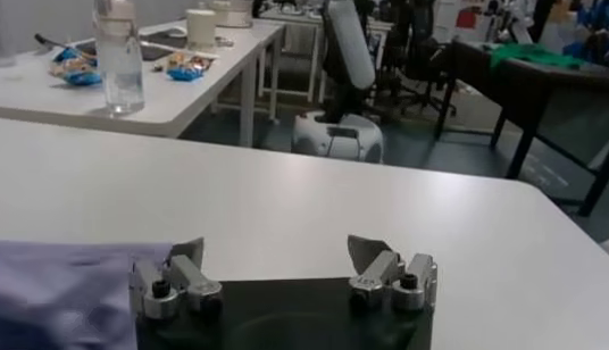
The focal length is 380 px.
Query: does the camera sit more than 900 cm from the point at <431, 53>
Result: No
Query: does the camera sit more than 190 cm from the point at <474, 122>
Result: Yes
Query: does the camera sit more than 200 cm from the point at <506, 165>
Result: Yes
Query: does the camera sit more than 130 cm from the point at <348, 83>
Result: Yes
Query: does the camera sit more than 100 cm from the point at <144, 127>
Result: No
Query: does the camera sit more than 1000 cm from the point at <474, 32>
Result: No
